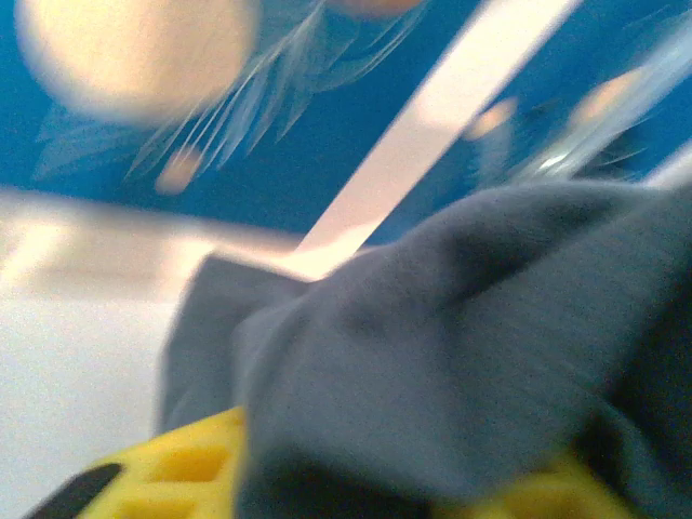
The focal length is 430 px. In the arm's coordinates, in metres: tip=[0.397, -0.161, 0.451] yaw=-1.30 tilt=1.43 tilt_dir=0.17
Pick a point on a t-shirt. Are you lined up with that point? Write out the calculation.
T-shirt: at (454, 346)
Spot straight below the gripper: (353, 417)
Error right in the picture ≈ -0.005 m, ignoring height (the point only appears right of the landing spot because of the viewpoint)
Error up in the picture ≈ -0.009 m, ignoring height (the point only appears above the landing spot because of the viewpoint)
Picture right, in the arm's axes = (cos(yaw), sin(yaw)) = (cos(-1.30), sin(-1.30)) = (0.267, -0.964)
Picture up, in the arm's axes = (-sin(yaw), cos(yaw)) = (0.964, 0.267)
Move = error right · picture right + error up · picture up = -0.005 · (0.267, -0.964) + (-0.009) · (0.964, 0.267) = (-0.010, 0.002) m
New position = tip + move = (0.397, -0.161) + (-0.010, 0.002) = (0.387, -0.159) m
Length of the move = √((-0.010)² + 0.002²) = 0.010 m
Lined up (within 0.02 m)? 0.010 < 0.02, so yes
